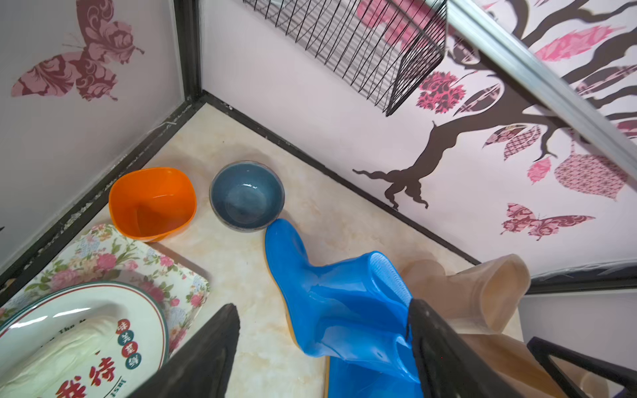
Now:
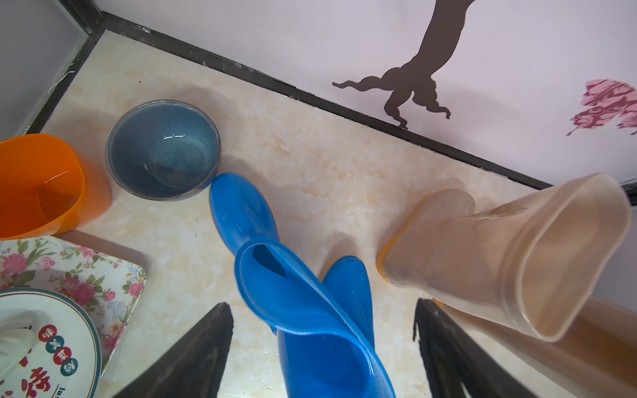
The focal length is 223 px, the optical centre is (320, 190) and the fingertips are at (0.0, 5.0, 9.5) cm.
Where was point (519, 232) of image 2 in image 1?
[475, 283]
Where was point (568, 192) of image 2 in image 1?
[500, 262]
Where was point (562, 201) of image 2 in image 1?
[496, 265]
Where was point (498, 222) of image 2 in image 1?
[461, 276]
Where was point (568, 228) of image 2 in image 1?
[502, 283]
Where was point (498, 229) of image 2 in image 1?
[463, 281]
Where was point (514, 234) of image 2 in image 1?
[473, 284]
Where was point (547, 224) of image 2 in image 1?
[490, 275]
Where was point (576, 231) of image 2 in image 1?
[505, 285]
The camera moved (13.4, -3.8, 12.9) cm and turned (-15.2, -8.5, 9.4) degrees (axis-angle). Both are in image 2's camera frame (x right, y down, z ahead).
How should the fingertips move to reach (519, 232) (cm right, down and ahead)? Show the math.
Same point in image 1: (475, 283)
Lens distortion: small, but non-square pixels can throw off triangulation
Depth ≈ 17.9 cm
Right of the camera ≈ 16.0 cm
Down from the camera ≈ 3.2 cm
Offset = (right, down, depth) - fingertips = (16.0, 3.2, 17.9) - (0.0, 5.0, 9.5) = (16.0, -1.8, 8.4) cm
Between the fingers? no
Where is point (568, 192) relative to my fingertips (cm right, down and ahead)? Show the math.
Same point in image 1: (500, 262)
Lens distortion: small, but non-square pixels can throw off triangulation
Depth ≈ 18.6 cm
Right of the camera = (x - centre x) · depth / focal length = (568 - 320) · 18.6 / 223 = 20.7 cm
Down from the camera = (y - centre y) · depth / focal length = (192 - 190) · 18.6 / 223 = 0.2 cm
Offset = (right, down, depth) - fingertips = (20.7, 0.2, 18.6) - (0.0, 5.0, 9.5) = (20.7, -4.8, 9.1) cm
Between the fingers? no
